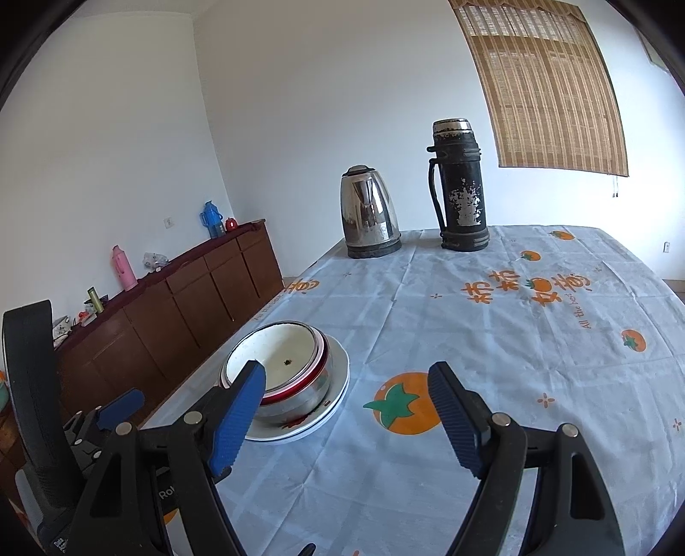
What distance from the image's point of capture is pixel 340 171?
76.91 inches

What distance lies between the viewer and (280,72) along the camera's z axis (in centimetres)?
162.7

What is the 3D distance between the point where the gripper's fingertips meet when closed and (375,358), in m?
0.233

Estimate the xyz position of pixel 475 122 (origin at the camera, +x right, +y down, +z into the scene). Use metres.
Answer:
(0.888, -1.173, 1.353)

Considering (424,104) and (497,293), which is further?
(424,104)

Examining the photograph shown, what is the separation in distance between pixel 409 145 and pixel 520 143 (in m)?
0.829

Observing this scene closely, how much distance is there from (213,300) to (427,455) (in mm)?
2134

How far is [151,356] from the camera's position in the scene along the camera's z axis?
1.464 metres

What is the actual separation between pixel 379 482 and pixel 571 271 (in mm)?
538

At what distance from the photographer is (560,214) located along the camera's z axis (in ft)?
4.481

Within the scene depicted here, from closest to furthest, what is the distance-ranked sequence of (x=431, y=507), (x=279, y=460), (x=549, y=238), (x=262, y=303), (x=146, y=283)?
(x=431, y=507) < (x=279, y=460) < (x=549, y=238) < (x=146, y=283) < (x=262, y=303)

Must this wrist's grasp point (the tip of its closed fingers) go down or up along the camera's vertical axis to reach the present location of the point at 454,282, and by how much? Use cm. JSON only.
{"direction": "up", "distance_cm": 5.9}

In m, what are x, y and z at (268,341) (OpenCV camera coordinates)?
(-0.094, 0.058, 0.308)

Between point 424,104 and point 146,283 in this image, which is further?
point 146,283

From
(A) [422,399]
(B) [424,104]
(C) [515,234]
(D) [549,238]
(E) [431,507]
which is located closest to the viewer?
(E) [431,507]

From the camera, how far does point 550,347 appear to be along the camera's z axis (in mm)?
268

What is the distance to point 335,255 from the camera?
0.785 metres

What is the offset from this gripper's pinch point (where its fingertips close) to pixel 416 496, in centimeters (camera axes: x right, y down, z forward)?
(6.0, 13.9, 4.2)

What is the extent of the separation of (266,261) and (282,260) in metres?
0.185

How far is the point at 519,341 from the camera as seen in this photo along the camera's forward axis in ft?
0.982

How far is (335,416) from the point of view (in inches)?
10.94

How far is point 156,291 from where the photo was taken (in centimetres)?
152.4

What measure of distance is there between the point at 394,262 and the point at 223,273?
6.073ft

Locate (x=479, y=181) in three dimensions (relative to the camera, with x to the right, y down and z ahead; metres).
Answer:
(0.321, -0.271, 0.531)

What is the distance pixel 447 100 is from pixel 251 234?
2.029 m

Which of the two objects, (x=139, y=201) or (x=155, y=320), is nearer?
(x=155, y=320)

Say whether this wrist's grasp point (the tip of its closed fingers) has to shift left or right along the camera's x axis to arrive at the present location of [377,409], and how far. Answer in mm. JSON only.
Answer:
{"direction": "right", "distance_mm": 35}
